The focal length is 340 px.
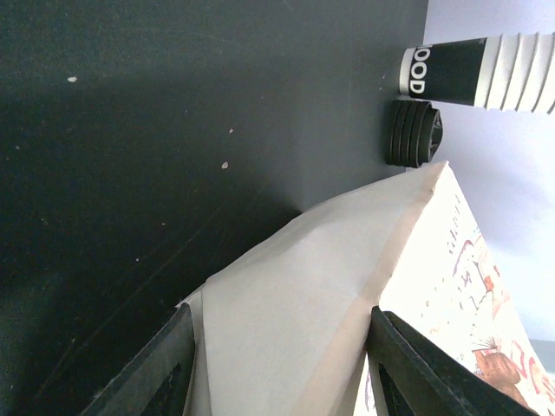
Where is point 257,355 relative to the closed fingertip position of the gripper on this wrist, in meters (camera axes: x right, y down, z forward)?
(-0.006, 0.003, -0.011)

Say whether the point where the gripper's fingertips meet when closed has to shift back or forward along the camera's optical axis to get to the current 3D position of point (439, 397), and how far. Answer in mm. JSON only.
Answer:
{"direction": "back", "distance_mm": 41}

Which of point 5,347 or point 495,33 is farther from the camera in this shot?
point 495,33

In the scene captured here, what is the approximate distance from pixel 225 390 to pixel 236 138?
12.3cm

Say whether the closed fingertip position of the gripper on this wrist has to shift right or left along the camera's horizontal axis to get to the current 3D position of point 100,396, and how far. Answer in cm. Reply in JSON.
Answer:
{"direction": "left", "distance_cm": 2.9}

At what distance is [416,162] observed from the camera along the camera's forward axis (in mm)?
447

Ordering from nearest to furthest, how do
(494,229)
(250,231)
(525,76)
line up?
(250,231) → (525,76) → (494,229)

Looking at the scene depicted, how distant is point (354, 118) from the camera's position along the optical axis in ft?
1.059

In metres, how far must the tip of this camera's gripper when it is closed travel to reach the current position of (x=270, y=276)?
0.019

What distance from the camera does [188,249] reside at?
0.520 feet

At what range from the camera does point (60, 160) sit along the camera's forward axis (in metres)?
0.102

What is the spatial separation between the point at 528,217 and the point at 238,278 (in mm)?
650

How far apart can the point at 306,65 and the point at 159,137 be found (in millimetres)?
130

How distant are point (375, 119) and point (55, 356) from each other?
1.186 feet

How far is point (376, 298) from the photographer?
97mm

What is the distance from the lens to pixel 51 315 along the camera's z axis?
0.355 ft

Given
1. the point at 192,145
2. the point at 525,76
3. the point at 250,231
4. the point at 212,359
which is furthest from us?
the point at 525,76

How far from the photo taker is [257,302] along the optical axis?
101mm

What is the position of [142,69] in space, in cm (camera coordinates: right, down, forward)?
(-4.8, -5.0, 12.0)

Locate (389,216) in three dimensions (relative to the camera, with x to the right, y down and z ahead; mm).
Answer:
(45, 2, 138)

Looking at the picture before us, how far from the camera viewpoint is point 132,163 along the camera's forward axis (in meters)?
0.124

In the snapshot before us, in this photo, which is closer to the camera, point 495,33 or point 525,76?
point 525,76

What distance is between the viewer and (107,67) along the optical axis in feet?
0.357

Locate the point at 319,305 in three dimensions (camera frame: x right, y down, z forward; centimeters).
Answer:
(1.2, 2.7, 9.6)

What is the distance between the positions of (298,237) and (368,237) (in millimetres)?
27

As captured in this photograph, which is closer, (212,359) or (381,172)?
(212,359)

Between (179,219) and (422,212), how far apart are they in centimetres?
10.3
